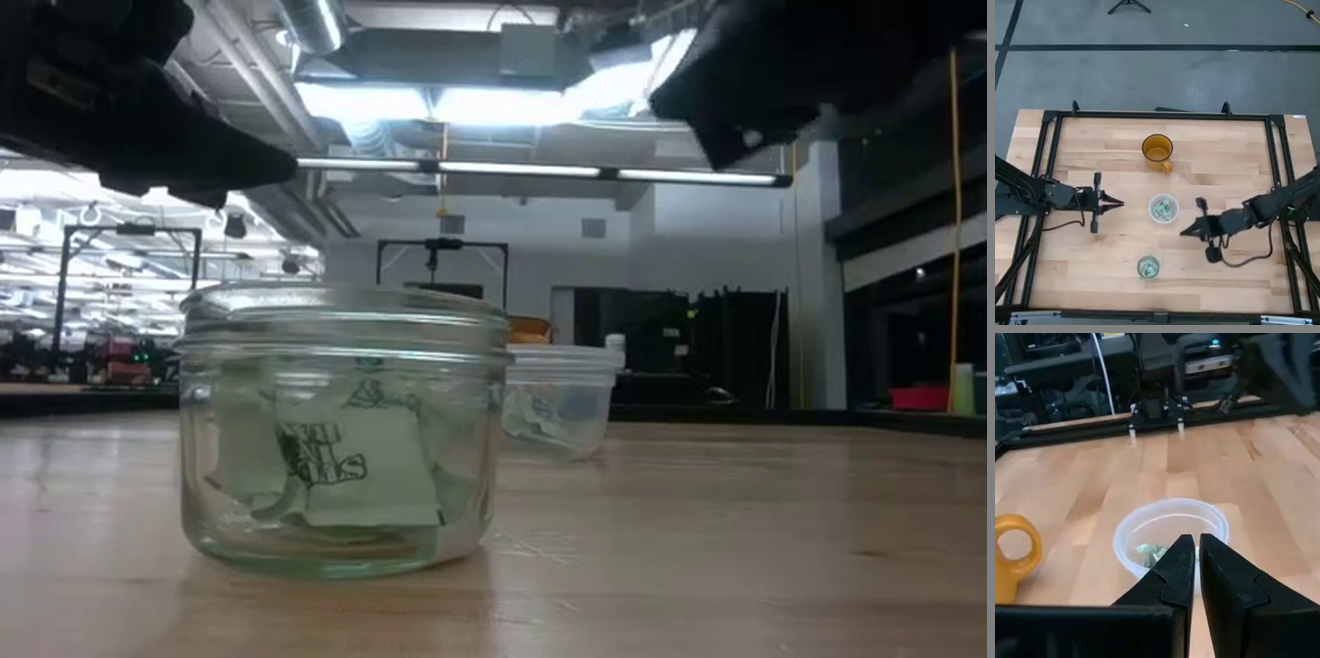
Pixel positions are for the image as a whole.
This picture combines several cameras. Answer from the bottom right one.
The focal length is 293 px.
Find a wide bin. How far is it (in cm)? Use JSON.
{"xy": [1172, 526], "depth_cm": 31.9}
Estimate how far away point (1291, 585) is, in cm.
26.9
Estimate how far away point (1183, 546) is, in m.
0.09
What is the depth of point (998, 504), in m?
0.48
